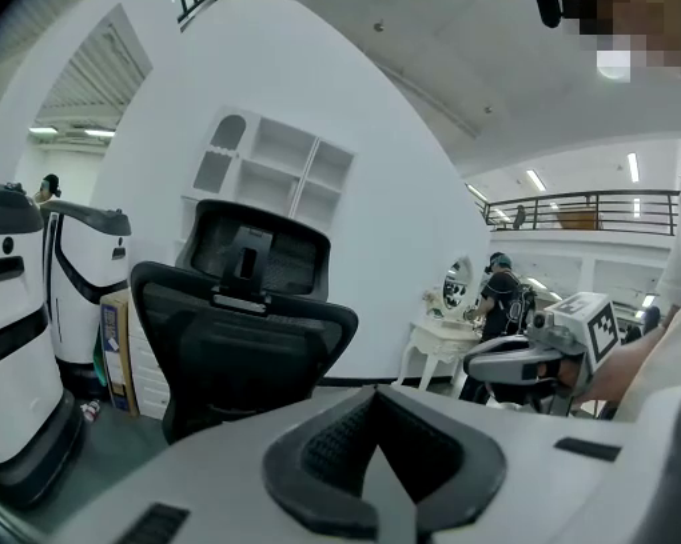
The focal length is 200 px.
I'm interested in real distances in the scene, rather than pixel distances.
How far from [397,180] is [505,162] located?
4.877 m

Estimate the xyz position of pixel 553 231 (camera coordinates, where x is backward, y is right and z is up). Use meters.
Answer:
(-2.421, 3.796, 0.807)

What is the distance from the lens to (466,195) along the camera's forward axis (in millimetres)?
1958

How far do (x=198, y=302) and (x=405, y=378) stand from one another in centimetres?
210.0

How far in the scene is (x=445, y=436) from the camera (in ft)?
0.175

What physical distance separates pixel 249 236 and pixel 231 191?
1070 millimetres

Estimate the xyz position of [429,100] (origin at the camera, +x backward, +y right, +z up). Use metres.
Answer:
(-4.079, 2.166, 4.607)

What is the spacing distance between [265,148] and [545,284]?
7.616 m

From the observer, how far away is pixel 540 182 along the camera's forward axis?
403.5 cm

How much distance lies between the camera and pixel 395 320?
1809 millimetres

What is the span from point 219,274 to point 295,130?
126.9 centimetres

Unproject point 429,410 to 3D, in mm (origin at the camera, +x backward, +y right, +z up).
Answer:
(-71, 37, -61)

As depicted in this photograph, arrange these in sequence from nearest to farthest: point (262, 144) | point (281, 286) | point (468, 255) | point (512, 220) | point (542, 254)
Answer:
point (281, 286) < point (262, 144) < point (468, 255) < point (542, 254) < point (512, 220)

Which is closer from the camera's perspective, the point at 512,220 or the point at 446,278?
the point at 446,278

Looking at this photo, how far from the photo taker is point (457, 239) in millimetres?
1947

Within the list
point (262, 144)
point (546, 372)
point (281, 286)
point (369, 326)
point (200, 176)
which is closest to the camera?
point (546, 372)

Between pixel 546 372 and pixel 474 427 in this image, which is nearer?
pixel 474 427

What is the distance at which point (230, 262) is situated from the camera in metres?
0.321

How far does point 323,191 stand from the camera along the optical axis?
52.43 inches

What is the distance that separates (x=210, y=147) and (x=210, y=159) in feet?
0.247

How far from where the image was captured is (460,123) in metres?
4.367

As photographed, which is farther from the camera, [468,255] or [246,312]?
[468,255]

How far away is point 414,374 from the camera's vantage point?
6.409ft
